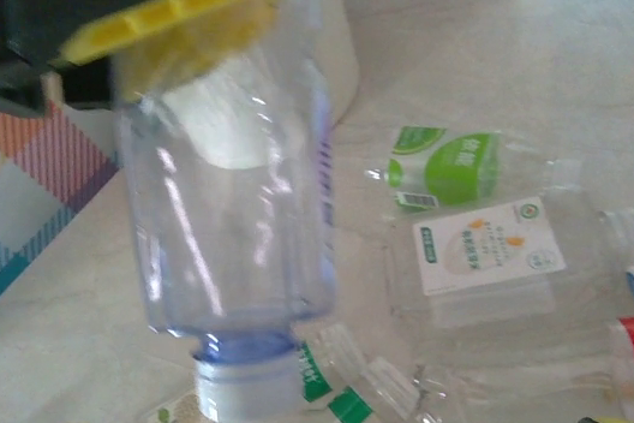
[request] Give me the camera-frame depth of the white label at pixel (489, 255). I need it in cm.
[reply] 30.6
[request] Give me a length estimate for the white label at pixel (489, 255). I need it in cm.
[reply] 8.8
